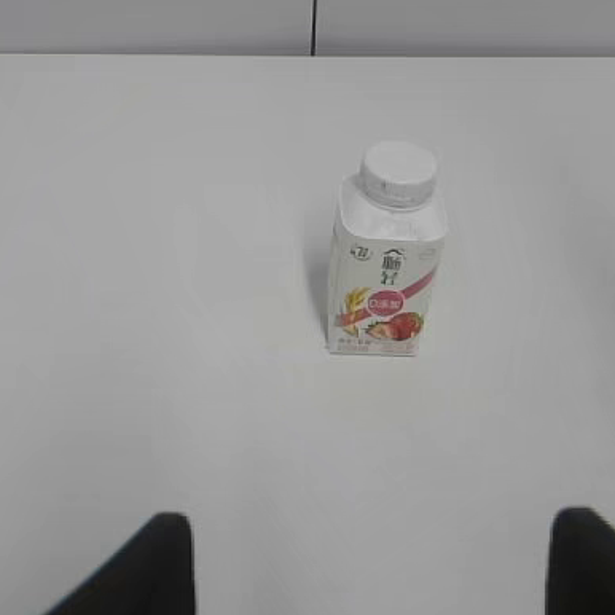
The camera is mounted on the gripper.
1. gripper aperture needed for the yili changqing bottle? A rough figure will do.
The real width of the yili changqing bottle is roughly 2 inches.
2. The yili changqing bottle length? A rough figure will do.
At its longest, the yili changqing bottle measures roughly 5 inches.
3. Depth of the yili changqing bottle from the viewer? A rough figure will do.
The yili changqing bottle is at a depth of 16 inches.
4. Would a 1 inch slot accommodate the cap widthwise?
No
